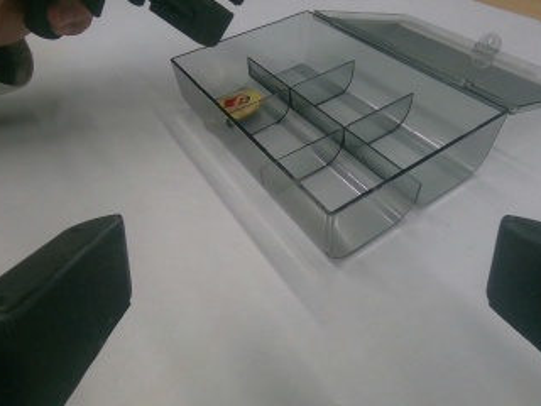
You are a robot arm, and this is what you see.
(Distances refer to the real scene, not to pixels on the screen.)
distance from the point at column 88, row 178 to the point at column 425, row 136 is roughly 232 mm
The camera sees the point at column 371, row 371 at a depth of 157 mm.
In the comparison between the point at column 88, row 178 and the point at column 19, row 126, the closer to the camera is the point at column 88, row 178.
The range from the camera to the point at column 53, row 153 is 274 mm.
The distance between the lens and the point at column 425, row 136 is 250 mm.
The distance from the point at column 19, row 126 to the point at column 0, row 224 is 113 mm.
Along the camera's viewing axis, the point at column 68, row 286 is 65 mm out.
